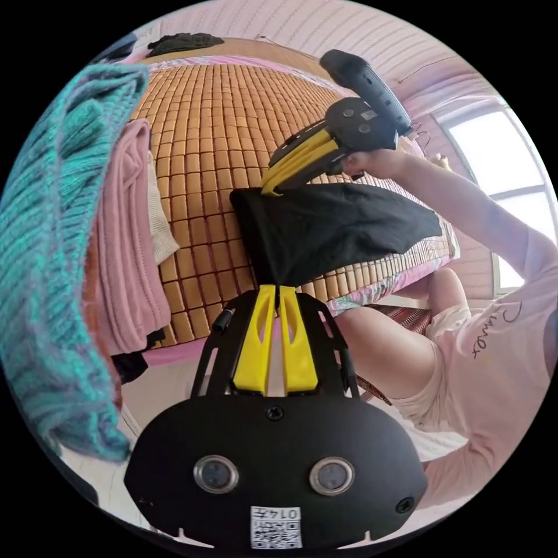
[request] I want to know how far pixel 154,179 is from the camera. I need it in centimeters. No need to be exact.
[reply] 16 centimeters
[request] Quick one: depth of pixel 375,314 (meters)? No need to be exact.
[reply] 0.32 meters
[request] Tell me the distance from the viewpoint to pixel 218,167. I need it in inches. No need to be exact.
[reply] 9 inches
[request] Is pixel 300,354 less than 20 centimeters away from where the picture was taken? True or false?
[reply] true
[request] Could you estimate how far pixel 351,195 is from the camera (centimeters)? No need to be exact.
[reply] 31 centimeters
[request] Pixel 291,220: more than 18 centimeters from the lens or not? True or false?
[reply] true
